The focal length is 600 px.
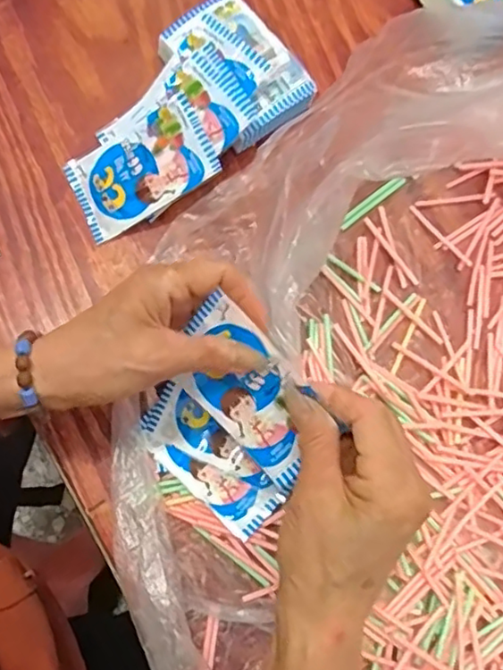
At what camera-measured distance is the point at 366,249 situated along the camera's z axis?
1.502 ft

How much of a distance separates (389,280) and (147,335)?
0.696ft

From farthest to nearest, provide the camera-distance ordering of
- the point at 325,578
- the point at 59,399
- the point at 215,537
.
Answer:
the point at 215,537
the point at 59,399
the point at 325,578

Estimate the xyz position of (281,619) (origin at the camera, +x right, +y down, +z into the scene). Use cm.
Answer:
(1.4, 14.0, 29.1)

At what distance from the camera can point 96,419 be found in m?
0.401

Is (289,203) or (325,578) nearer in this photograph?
(325,578)

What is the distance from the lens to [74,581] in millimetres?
646

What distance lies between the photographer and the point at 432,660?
37.8 cm

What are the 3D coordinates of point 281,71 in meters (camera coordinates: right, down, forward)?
(0.019, -0.190, 0.461)

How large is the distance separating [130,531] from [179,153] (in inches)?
10.15

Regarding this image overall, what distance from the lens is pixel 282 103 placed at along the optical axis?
1.504 ft

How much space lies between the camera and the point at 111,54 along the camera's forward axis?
48.0cm

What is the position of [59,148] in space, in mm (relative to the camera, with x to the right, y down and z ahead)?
(-146, -140, 453)

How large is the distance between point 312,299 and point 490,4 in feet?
0.648

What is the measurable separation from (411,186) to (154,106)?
0.198 m

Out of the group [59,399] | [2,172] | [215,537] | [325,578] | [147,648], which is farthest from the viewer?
[2,172]

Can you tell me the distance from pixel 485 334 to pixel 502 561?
0.155 meters

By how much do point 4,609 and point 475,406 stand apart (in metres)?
0.349

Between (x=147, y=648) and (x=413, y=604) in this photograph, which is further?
(x=413, y=604)

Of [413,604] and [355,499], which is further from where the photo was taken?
[413,604]

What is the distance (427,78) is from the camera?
0.398m

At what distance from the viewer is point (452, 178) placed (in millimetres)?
484

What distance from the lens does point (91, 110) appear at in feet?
1.526
